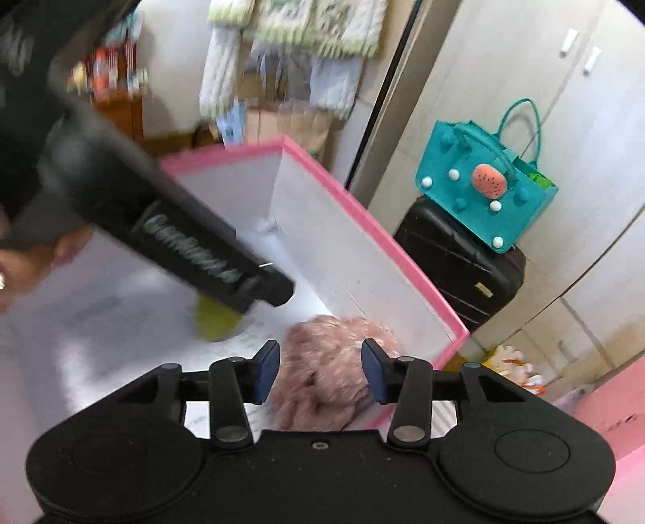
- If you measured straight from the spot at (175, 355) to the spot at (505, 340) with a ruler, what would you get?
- Around 105.3 cm.
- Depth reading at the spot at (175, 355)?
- Around 22.0 cm.
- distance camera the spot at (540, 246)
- Around 69.3 cm.
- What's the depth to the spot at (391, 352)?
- Around 21.7 cm.
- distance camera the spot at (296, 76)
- Around 117.3 cm.
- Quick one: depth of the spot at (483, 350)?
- Around 99.3 cm.
